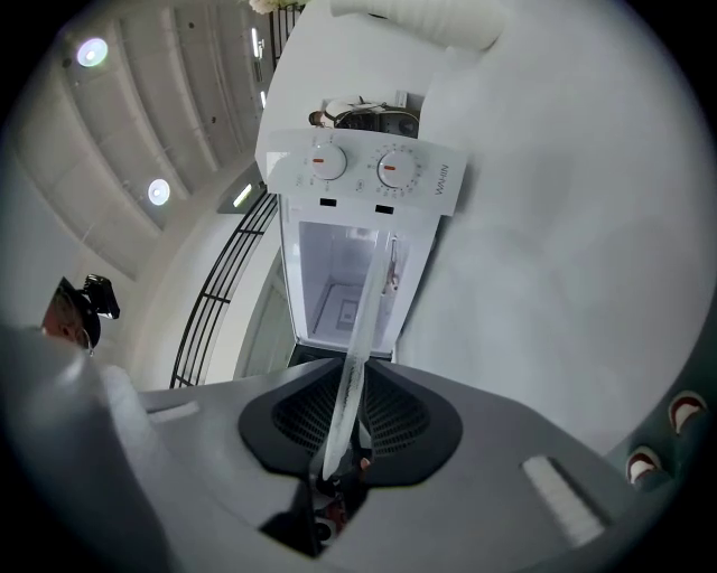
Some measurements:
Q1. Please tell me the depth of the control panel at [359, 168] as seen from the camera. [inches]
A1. 6.7 inches

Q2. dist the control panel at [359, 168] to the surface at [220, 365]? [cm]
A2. 313.5 centimetres

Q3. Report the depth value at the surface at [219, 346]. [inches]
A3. 83.7 inches

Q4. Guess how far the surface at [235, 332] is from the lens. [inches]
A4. 88.9 inches

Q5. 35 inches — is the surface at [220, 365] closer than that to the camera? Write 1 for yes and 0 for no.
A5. 0

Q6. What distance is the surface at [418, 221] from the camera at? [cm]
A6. 22.8 centimetres

